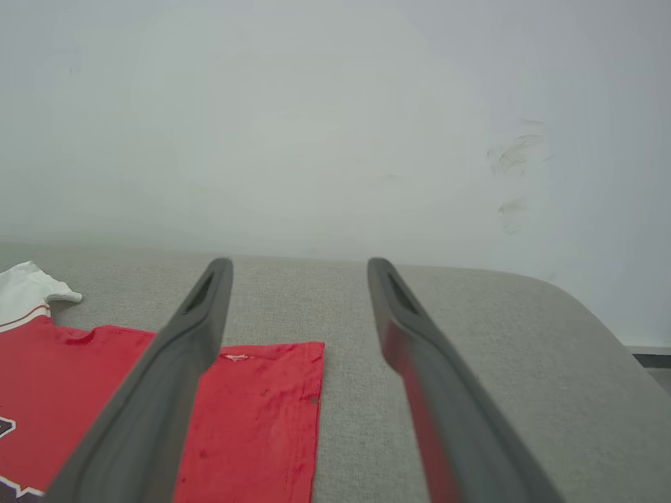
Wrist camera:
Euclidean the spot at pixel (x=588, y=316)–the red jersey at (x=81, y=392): 52.1 cm
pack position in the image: not in view
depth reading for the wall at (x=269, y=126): 57.2 cm
